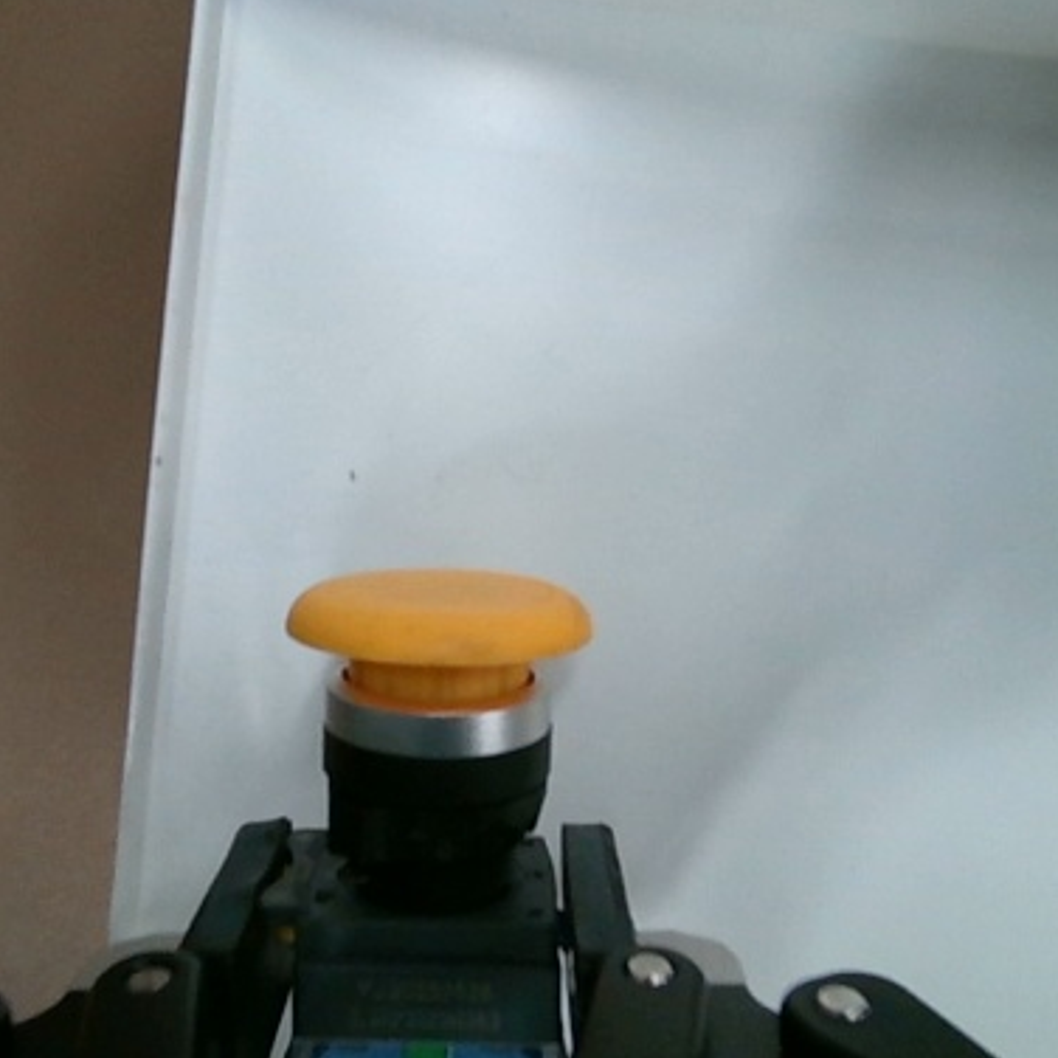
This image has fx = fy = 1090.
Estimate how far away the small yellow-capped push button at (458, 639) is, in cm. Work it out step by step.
Real size ≈ 4.0 cm
Edges: (290, 633), (580, 645)
Apparent size = √((580 − 290)² + (645 − 633)²) = 290 px
Distance from the camera = focal length × real size / apparent size = 1090 × 4.0 / 290 = 15.0 cm
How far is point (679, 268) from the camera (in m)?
0.200
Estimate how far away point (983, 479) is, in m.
0.203
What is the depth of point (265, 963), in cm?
13.7
